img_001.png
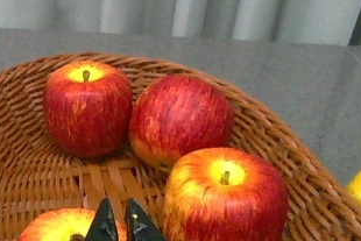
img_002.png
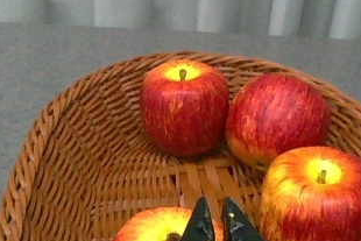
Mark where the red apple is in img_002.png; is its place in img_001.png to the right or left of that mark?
left

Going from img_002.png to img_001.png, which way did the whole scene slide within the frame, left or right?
left

